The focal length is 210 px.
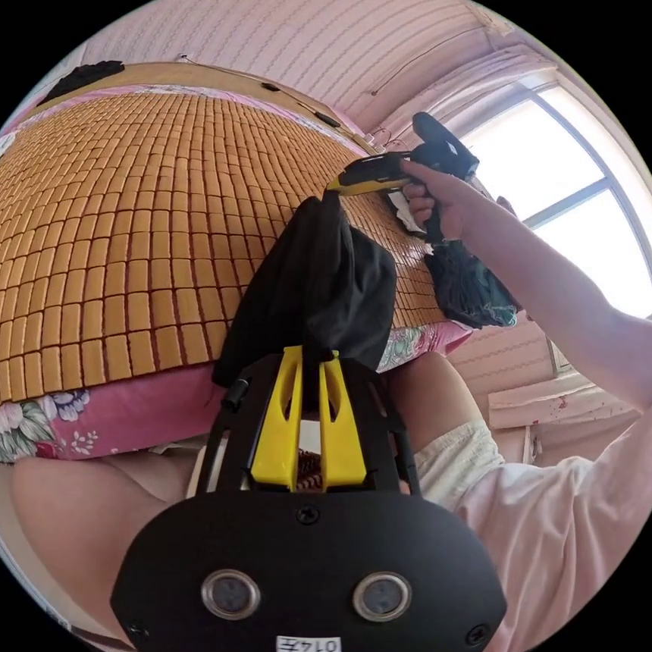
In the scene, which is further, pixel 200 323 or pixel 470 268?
pixel 470 268

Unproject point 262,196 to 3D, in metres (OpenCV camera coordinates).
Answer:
(-0.119, -0.254, 0.364)

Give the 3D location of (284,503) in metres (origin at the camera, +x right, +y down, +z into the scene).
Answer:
(-0.011, 0.047, 0.043)

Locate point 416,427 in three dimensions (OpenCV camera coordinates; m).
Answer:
(0.190, 0.206, 0.385)

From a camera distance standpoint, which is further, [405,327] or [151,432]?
[405,327]

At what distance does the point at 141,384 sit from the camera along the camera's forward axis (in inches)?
6.22

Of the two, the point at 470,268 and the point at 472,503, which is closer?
the point at 472,503

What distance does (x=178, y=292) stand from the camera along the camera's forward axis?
212 millimetres

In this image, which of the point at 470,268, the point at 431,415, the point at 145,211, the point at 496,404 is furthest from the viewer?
the point at 496,404

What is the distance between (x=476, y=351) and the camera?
63.23 inches

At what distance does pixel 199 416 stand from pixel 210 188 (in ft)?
1.193

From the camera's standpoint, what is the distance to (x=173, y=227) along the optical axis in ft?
0.769

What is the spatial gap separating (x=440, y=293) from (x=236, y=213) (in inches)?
26.16

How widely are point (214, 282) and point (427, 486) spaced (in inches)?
16.83

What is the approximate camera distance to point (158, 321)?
0.187m

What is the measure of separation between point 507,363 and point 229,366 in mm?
2006

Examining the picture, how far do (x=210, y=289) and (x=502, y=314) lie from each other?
0.878 m

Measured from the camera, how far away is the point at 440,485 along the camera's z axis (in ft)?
0.799

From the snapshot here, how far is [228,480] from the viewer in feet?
0.167

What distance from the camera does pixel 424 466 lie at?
0.953 ft

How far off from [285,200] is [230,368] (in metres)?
0.357

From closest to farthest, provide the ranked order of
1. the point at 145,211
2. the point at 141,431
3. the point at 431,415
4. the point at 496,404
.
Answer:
1. the point at 141,431
2. the point at 145,211
3. the point at 431,415
4. the point at 496,404

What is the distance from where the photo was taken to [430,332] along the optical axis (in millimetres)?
586
